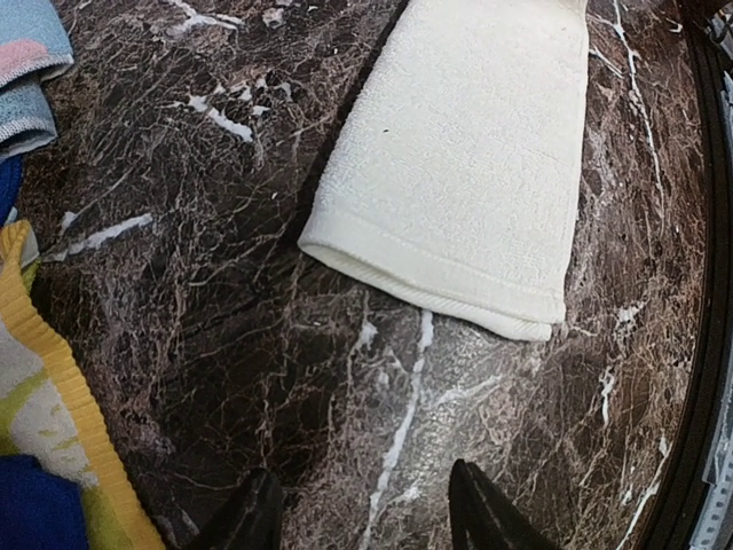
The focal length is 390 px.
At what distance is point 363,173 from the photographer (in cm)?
15.6

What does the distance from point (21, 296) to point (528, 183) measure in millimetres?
221

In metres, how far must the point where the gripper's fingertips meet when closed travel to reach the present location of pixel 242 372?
0.071

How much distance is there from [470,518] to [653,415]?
19.0cm

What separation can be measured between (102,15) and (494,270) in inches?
9.91

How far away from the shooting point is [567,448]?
0.164m

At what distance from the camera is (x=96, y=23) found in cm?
15.5

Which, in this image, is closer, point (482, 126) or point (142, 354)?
point (142, 354)

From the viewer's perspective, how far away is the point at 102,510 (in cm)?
11.7

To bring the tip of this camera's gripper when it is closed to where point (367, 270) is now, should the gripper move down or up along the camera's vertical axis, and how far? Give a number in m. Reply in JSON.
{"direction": "up", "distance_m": 0.056}

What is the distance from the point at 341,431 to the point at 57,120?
0.196 m

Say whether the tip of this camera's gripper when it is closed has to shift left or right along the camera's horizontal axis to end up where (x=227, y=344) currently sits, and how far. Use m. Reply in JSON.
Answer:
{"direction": "left", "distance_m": 0.052}

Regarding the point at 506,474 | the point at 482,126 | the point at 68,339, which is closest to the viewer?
the point at 68,339

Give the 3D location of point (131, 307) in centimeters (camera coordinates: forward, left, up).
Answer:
(13.9, 9.0, -1.2)

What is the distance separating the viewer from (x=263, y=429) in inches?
5.57

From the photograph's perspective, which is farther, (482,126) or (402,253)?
(482,126)

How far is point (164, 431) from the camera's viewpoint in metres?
0.133

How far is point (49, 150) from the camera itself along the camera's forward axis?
14.0 cm

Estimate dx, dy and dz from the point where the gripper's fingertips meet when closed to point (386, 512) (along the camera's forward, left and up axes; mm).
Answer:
(51, -10, -45)

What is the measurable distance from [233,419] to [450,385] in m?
0.090

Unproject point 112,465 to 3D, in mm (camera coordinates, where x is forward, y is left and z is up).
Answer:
(123, 97, -75)

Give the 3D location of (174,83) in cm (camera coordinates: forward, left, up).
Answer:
(15.8, 8.7, 9.2)

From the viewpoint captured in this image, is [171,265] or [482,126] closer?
[171,265]

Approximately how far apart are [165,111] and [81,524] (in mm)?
183

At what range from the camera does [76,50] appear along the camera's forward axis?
0.493 feet

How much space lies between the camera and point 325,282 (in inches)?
6.14

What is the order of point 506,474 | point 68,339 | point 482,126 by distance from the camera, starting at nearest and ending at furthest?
point 68,339
point 506,474
point 482,126
